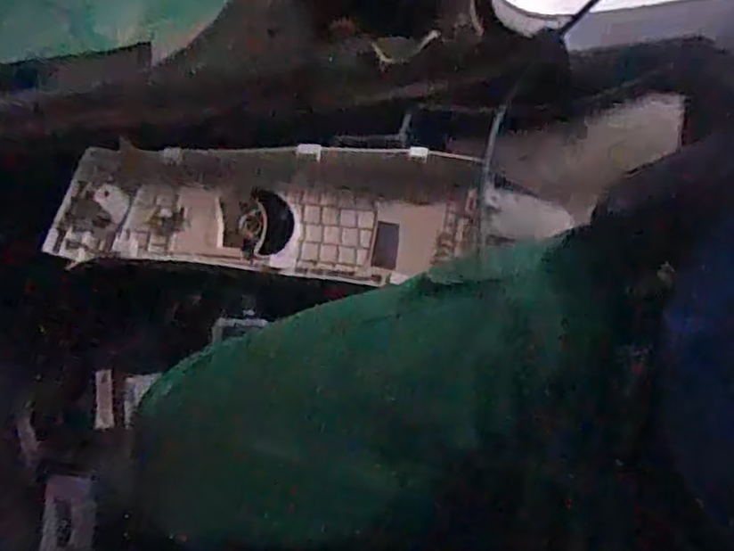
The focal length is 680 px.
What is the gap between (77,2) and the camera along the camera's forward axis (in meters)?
1.189

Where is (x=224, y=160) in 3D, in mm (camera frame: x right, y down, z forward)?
(-153, -123, 735)

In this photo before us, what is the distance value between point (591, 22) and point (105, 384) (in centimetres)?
63.3

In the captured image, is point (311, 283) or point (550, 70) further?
point (550, 70)

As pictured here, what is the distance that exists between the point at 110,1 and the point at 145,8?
2.37 inches

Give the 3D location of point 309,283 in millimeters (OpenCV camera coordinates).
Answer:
(-56, 7, 670)

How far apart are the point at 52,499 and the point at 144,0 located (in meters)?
0.888

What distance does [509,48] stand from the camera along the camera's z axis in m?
0.746

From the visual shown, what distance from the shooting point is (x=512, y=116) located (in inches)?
30.82

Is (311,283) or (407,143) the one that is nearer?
(311,283)

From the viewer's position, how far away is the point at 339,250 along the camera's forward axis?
0.734 m

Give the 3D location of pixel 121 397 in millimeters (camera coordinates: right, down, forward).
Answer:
(-247, 122, 686)

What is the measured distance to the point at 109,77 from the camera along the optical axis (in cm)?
73.7

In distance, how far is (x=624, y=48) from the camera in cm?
73.0

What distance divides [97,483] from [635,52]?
0.716 metres

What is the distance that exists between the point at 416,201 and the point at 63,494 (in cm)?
47.7

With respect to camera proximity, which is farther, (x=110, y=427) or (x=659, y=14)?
(x=659, y=14)

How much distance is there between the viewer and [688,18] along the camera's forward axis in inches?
29.23

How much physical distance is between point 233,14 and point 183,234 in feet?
0.769

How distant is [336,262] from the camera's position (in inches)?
28.62

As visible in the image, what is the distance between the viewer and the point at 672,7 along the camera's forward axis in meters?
0.751
